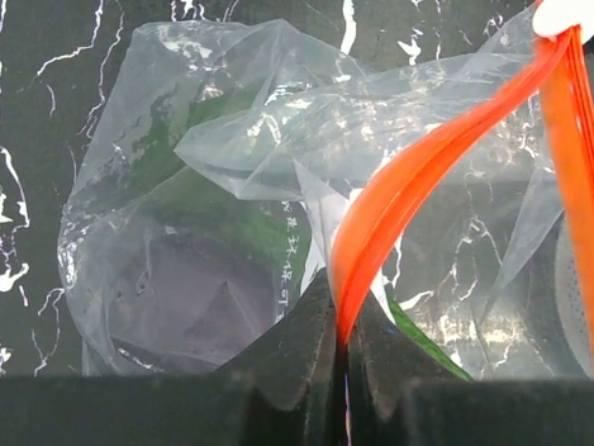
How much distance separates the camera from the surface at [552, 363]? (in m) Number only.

0.316

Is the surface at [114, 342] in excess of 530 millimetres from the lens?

No

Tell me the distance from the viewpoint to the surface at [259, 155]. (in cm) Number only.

27.1

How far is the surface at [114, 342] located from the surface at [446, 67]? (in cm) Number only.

23.9

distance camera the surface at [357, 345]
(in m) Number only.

0.091

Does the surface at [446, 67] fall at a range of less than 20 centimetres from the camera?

No

